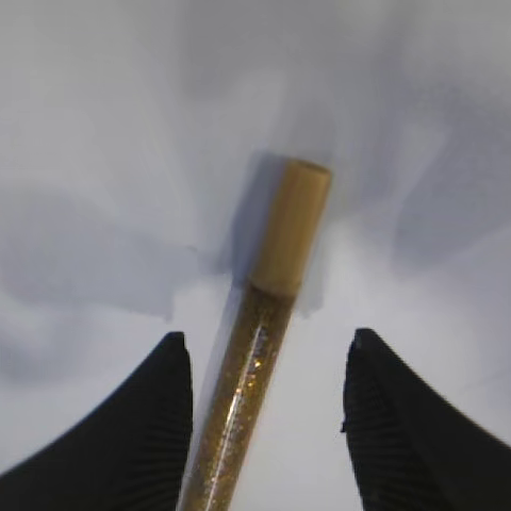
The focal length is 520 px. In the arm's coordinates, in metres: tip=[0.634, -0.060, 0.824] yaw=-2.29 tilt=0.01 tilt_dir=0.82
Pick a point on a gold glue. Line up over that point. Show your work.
Gold glue: pixel (259, 363)
Where the gripper would land: (264, 307)
Error right in the picture ≈ -0.001 m
Error up in the picture ≈ -0.017 m
Picture right, in the arm's axes = (cos(yaw), sin(yaw)) = (cos(-2.29), sin(-2.29)) = (-0.659, -0.752)
Picture up, in the arm's axes = (-sin(yaw), cos(yaw)) = (0.752, -0.659)
Move = error right * picture right + error up * picture up = -0.001 * (-0.659, -0.752) + (-0.017) * (0.752, -0.659) = (-0.012, 0.012) m
New position = tip + move = (0.634, -0.060) + (-0.012, 0.012) = (0.622, -0.048) m
Distance to move = sqrt((-0.012)^2 + 0.012^2) = 0.017 m
Already lined up (within 0.02 m)? 0.017 < 0.02, so yes
